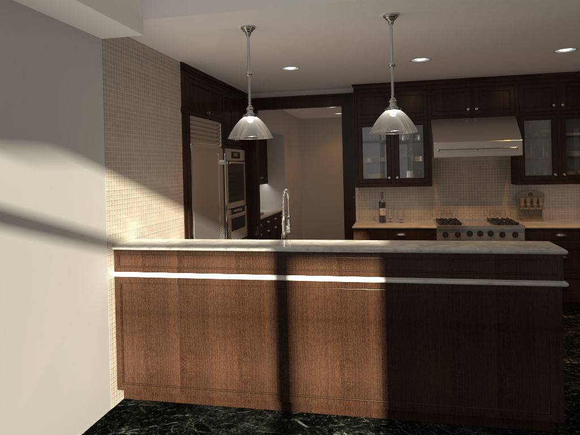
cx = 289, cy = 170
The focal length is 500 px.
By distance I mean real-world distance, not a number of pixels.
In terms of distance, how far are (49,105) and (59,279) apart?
1.00 meters

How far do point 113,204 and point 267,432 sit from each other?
1780 millimetres

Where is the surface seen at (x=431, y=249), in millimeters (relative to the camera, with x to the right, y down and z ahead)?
(845, 474, 2990)

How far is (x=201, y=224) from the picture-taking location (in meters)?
5.00

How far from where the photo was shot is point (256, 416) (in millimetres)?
3223

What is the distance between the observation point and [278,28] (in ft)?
11.7

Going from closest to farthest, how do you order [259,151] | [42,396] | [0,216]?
[0,216]
[42,396]
[259,151]

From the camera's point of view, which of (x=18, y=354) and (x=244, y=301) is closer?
(x=18, y=354)

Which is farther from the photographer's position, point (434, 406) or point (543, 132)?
point (543, 132)

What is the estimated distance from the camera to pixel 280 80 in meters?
5.69

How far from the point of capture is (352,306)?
10.2ft

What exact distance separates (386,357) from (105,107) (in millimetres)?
2438

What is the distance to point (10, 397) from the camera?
8.19 feet

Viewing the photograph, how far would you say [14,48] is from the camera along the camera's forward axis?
8.45ft

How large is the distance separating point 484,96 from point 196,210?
3.52 meters

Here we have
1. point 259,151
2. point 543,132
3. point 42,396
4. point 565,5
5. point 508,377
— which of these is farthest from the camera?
point 259,151

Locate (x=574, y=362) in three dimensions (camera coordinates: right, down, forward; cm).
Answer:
(224, 152, 395)

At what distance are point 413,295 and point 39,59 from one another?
2550mm

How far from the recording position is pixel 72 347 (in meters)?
2.98

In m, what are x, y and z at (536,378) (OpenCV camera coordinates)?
(1.43, 1.21, 2.90)

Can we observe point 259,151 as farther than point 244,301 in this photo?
Yes

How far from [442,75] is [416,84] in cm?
39

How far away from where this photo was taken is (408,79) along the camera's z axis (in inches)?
229
